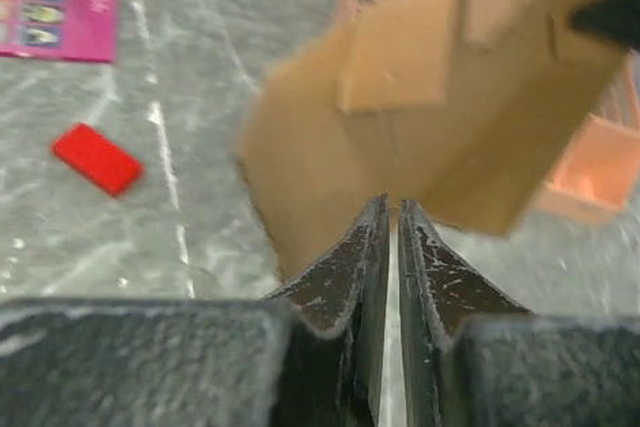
Q: what is distance between the red block at [82, 148] and the larger carton at [514, 75]
(in inches)
A: 12.2
Q: Estimate the physical length of the red block from the picture. (in inches)
A: 2.4
Q: I need the width of the red block. (in inches)
A: 1.2
Q: Say the depth of the red block. (in inches)
A: 15.3
